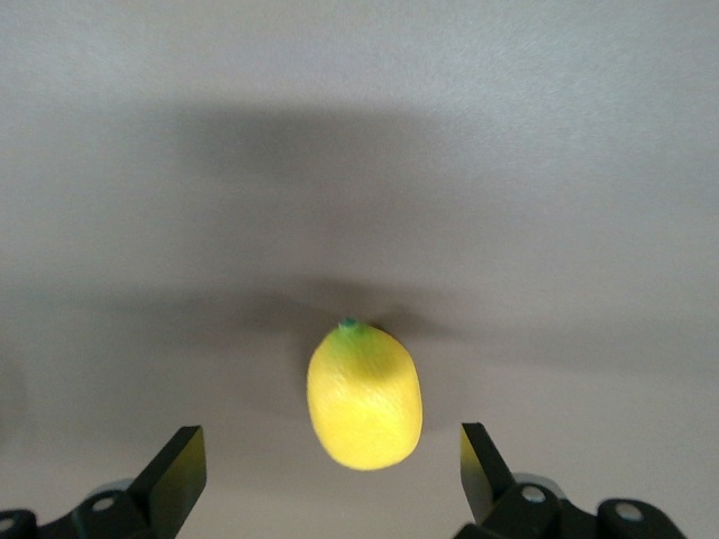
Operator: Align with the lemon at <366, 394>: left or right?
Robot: right
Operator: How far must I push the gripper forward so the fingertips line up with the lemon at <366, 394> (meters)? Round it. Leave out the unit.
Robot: 0.05
